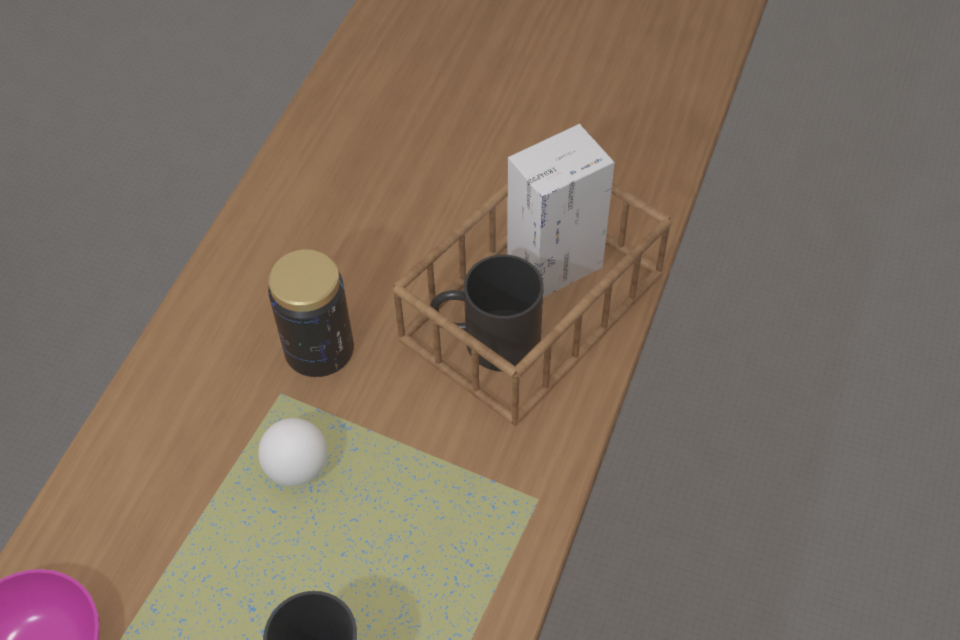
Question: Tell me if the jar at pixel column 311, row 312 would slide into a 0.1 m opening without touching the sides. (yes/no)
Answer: yes

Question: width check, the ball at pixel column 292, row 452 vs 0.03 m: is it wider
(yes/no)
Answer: yes

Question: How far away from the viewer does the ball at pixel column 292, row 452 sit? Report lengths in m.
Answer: 1.16 m

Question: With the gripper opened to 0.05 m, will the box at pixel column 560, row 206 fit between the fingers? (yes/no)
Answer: no

